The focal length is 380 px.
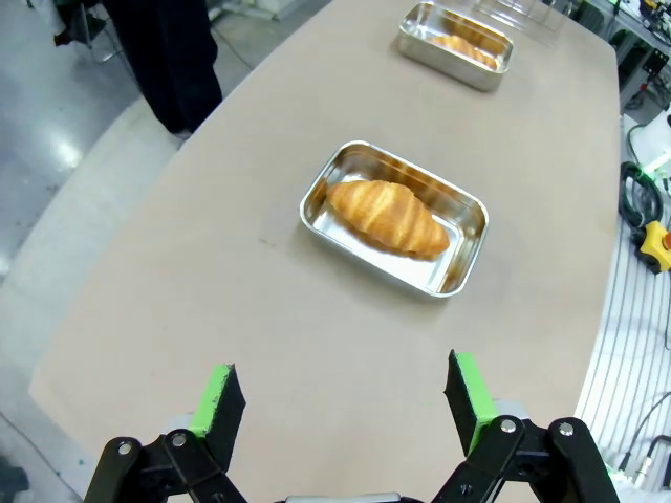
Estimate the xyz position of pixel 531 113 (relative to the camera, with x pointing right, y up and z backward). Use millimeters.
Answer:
(317, 234, -535)

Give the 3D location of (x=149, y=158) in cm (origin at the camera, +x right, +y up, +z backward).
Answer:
(-82.0, 43.4, -150.3)

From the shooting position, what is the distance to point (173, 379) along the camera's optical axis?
0.361 meters

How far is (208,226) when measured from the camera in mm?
426

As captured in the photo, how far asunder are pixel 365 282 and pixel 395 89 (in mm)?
303

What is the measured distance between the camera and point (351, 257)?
0.423 meters

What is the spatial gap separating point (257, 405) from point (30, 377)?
1.435 metres

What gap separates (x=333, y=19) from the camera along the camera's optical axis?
584 mm

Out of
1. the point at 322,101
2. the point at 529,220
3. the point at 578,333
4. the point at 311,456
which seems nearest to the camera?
the point at 311,456

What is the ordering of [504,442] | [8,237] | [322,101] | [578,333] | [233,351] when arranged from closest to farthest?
1. [504,442]
2. [233,351]
3. [578,333]
4. [322,101]
5. [8,237]

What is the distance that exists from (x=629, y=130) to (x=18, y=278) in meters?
2.270

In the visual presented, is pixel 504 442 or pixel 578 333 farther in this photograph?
pixel 578 333

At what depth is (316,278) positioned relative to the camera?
0.413 metres

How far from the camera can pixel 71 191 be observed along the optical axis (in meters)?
1.441

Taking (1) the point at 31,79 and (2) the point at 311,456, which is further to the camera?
(1) the point at 31,79

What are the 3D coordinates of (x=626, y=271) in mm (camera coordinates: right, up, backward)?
(573, -29, -599)

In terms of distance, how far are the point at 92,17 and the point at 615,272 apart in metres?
2.587

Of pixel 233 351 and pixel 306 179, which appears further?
pixel 306 179

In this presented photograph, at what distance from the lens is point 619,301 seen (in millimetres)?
577

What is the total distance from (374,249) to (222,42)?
190.9 centimetres

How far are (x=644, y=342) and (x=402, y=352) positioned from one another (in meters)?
0.553

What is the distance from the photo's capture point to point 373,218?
0.404m

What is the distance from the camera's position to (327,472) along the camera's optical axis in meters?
0.340
